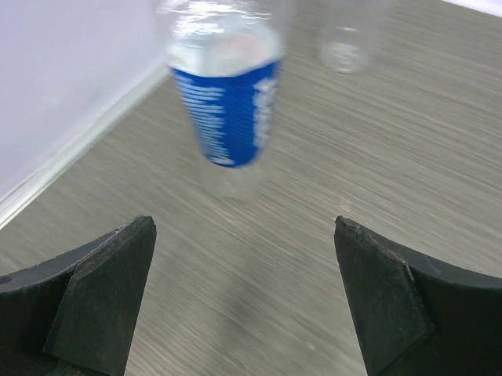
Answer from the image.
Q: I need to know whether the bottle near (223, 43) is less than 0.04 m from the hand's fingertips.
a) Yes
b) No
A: b) No
